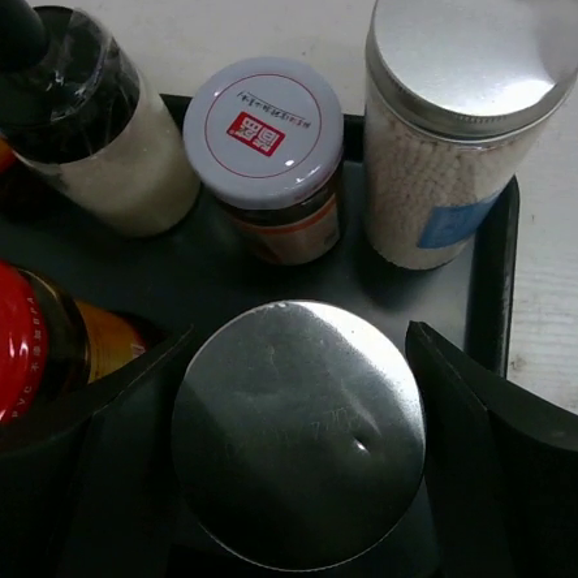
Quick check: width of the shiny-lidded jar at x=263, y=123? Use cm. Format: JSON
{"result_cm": 5.6}
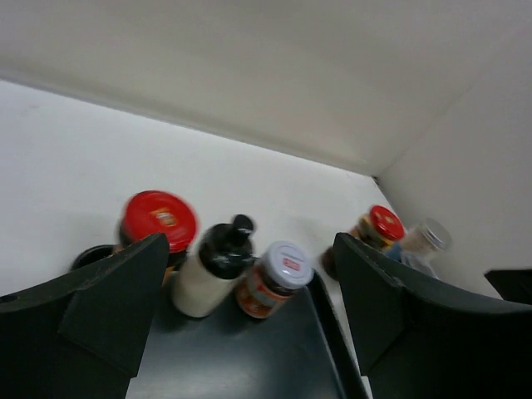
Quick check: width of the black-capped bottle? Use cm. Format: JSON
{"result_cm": 4.9}
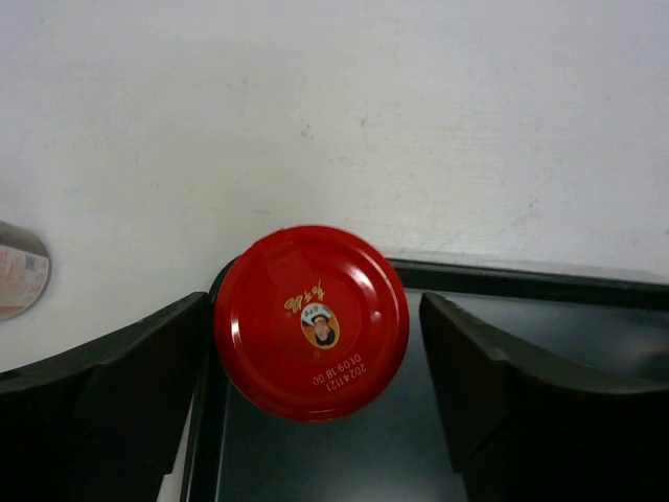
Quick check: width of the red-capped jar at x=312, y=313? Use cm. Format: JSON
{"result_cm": 6.5}
